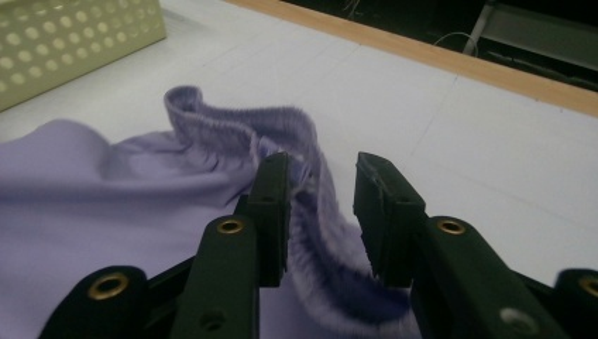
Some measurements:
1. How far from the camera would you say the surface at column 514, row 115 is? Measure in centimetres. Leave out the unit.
29.6
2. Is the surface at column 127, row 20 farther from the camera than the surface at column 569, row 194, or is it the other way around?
surface at column 127, row 20
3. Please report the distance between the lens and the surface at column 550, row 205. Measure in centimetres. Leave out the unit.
22.5
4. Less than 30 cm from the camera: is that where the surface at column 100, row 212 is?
yes
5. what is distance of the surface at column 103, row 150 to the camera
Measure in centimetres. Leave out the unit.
21.1
